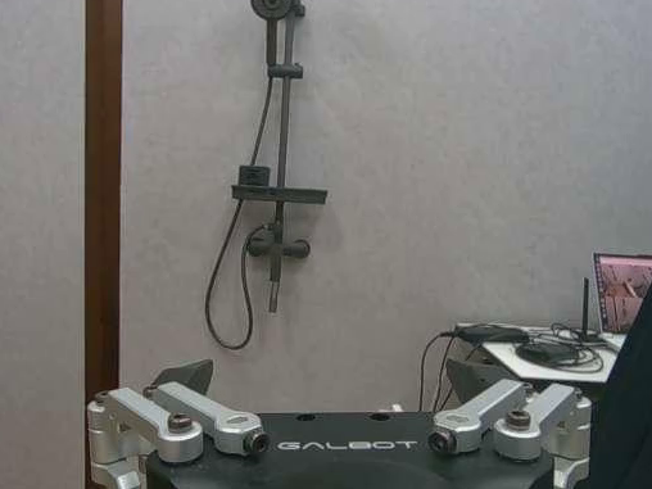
[request] Okay, the surface at column 113, row 274 versus the surface at column 48, row 425: which one's closer to the camera?
[reply] The surface at column 113, row 274
[request] I want to know how far the surface at column 58, row 271 is from the camera. [feet] Round it.
[reply] About 5 ft
[request] Need depth of the surface at column 175, row 84 from the camera. [feet] Round it.
[reply] About 5 ft
